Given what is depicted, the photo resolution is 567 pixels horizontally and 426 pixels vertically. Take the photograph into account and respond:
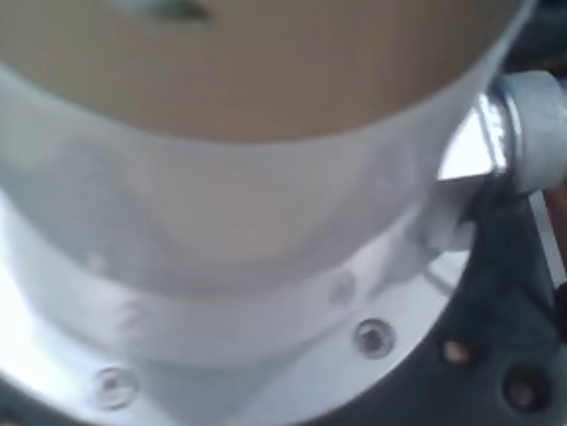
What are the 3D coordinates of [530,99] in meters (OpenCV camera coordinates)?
(0.050, -0.023, 0.243)

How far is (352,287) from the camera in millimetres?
244

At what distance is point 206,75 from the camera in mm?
138

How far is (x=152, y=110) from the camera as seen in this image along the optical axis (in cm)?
14.7

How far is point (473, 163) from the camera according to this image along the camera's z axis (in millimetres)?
231

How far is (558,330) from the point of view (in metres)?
0.266

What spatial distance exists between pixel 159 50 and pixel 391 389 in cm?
14.2

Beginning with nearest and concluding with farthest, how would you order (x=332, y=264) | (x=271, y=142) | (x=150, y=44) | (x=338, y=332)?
(x=150, y=44) < (x=271, y=142) < (x=332, y=264) < (x=338, y=332)

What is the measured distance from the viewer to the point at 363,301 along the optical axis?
0.252m

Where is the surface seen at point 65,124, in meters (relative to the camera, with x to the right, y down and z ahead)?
(-0.027, -0.011, 0.157)

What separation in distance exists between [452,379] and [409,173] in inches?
3.30

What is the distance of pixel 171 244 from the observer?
18.9 cm

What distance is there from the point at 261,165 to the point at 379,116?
1.7 centimetres

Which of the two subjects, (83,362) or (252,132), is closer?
(252,132)

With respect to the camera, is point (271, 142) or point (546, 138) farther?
point (546, 138)

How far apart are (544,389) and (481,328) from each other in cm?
2.0

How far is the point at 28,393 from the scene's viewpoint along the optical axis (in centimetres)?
24.1

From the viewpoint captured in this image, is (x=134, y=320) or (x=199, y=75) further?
(x=134, y=320)

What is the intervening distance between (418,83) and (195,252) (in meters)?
0.055

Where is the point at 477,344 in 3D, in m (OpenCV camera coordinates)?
(0.044, 0.029, 0.266)

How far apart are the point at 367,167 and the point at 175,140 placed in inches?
1.31

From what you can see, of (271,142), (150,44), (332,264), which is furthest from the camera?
(332,264)

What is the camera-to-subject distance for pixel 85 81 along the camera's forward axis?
14.4 cm
